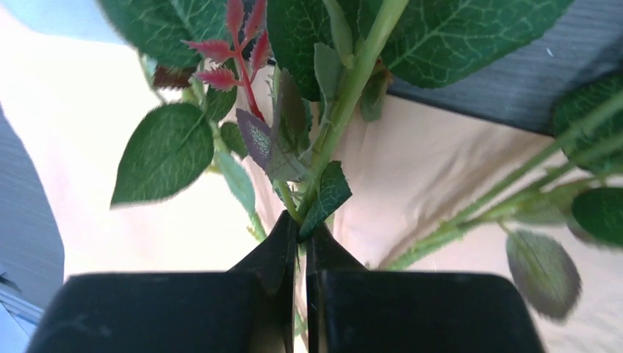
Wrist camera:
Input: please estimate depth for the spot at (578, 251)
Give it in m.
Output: about 0.130 metres
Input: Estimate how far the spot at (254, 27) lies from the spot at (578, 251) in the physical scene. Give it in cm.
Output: about 15.5 centimetres
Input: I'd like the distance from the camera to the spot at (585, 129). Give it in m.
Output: about 0.099 metres
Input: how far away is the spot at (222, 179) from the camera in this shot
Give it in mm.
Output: about 184 millimetres
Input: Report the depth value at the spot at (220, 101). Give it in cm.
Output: about 12.5 centimetres
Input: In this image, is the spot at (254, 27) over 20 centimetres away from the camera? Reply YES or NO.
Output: NO
